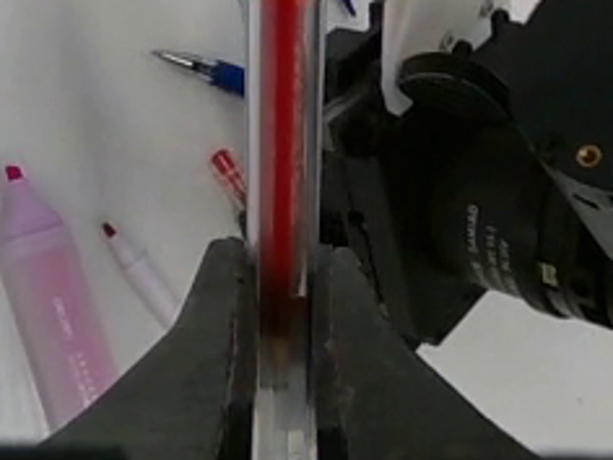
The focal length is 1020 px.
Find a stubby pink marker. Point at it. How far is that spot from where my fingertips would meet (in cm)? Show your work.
Where the fingertips would meet: at (297, 268), depth ≈ 14.9 cm
Stubby pink marker: at (37, 258), depth ≈ 33.4 cm
Forward = object depth − fingertip depth = 33.4 − 14.9 = 18.5 cm
Right of the fingertips ≈ -8.8 cm
Down from the fingertips ≈ 2.1 cm
Distance = √(forward² + right² + down²) = √(18.5² + (-8.8)² + 2.1²) = 20.6 cm
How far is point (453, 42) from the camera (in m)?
0.273
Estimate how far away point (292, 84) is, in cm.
11.2
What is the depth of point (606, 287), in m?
0.246
